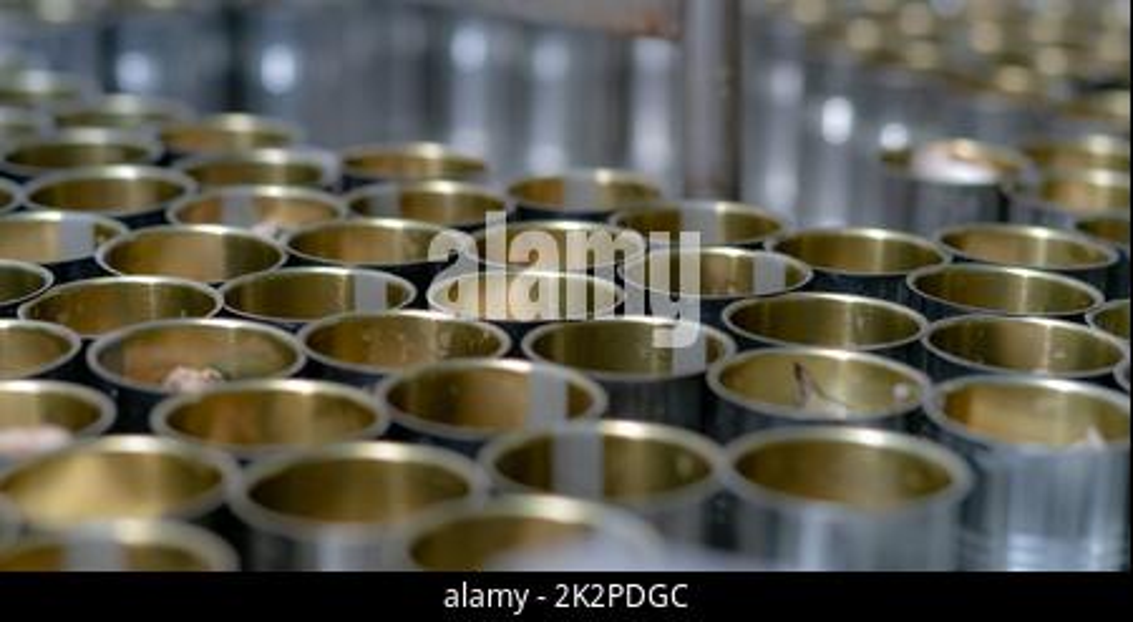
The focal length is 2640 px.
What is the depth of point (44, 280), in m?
1.00
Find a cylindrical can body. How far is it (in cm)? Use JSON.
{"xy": [847, 499], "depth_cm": 85.6}
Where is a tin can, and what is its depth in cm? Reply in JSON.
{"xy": [343, 502], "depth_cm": 83.5}
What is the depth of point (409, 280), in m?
1.01
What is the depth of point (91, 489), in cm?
83.4
